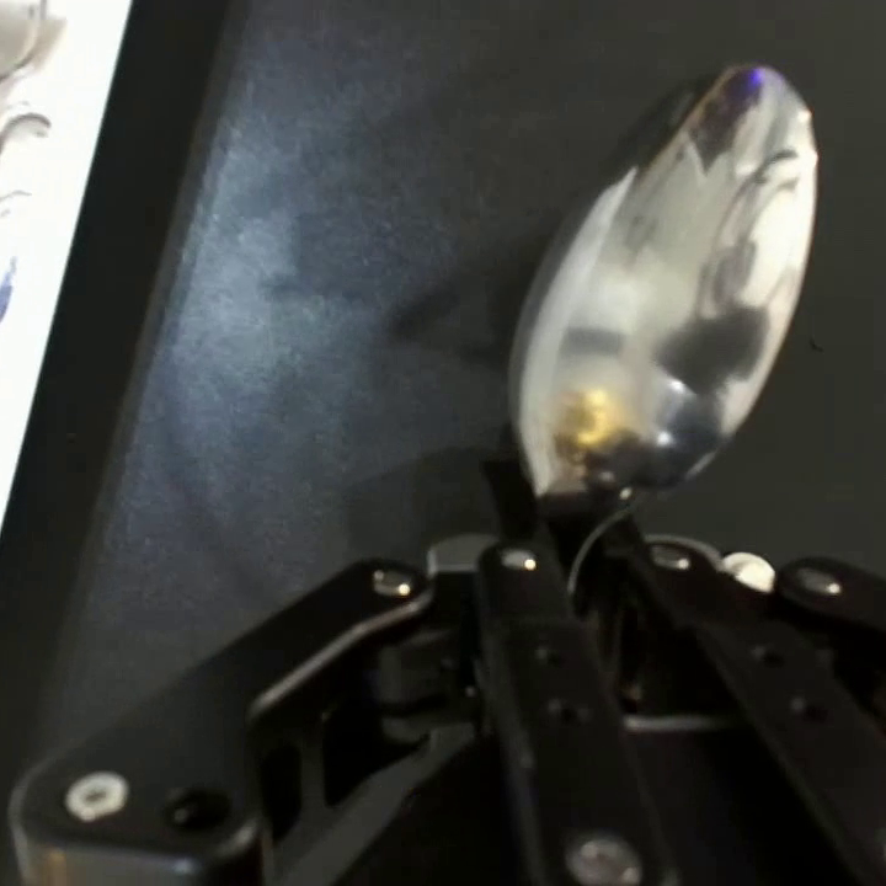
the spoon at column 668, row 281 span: 7.8 cm.
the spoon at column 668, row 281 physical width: 4.2 cm.
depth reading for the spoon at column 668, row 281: 14.8 cm.
